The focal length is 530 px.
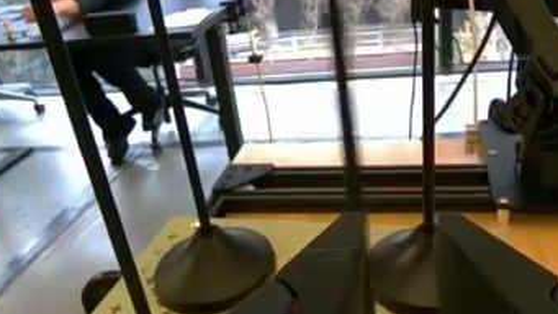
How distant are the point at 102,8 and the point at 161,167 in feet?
2.919

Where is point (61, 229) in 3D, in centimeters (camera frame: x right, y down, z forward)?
(-88.3, 29.8, 231.6)

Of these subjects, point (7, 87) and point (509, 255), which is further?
point (7, 87)

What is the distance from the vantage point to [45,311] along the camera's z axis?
1873 millimetres

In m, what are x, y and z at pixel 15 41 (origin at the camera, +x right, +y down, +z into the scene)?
(-0.908, -0.405, 1.960)

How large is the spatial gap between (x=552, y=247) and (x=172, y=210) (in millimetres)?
1989

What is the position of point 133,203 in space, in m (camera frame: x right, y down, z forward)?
(-0.627, 0.203, 2.431)

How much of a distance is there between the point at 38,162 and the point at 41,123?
1.774 ft

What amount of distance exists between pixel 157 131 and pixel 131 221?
2.758 feet

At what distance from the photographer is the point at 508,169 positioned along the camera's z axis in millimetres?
581

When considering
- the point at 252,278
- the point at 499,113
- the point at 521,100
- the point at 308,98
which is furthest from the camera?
the point at 308,98

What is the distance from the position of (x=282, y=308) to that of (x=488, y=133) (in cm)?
65.4

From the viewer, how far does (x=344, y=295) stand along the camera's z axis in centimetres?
7.0

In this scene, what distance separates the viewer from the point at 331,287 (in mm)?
72

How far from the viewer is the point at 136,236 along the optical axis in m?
2.196

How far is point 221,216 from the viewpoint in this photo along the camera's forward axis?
621mm

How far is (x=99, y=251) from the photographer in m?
2.142

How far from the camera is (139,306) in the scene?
0.223 metres

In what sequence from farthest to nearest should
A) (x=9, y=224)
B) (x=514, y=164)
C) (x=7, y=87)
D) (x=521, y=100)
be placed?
1. (x=7, y=87)
2. (x=9, y=224)
3. (x=514, y=164)
4. (x=521, y=100)

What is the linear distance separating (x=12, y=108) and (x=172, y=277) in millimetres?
3816

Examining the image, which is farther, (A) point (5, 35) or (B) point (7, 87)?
(B) point (7, 87)

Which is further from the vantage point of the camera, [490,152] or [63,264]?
[63,264]

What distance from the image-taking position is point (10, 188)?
8.928 ft
